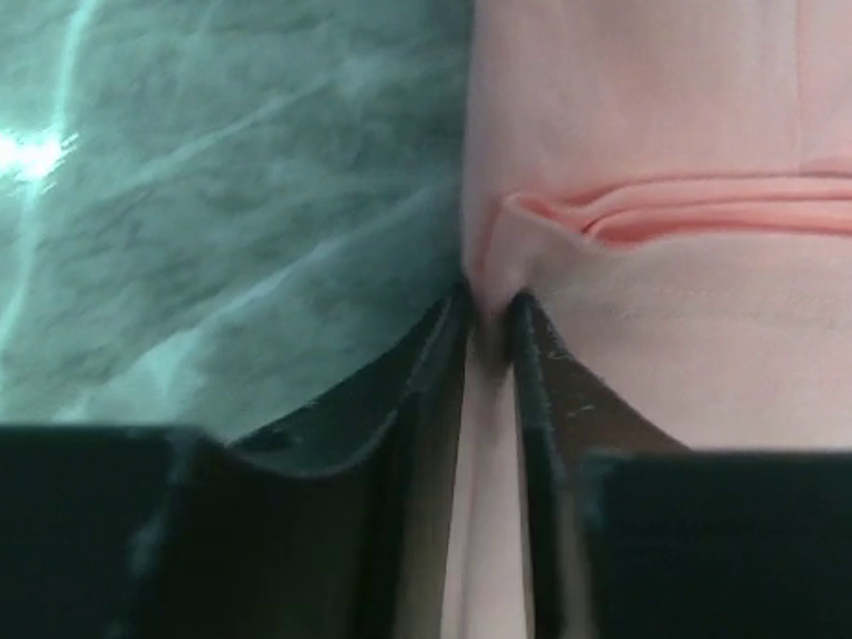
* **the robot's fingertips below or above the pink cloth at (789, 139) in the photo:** below
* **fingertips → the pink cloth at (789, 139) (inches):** 3
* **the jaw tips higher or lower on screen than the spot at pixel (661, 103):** lower
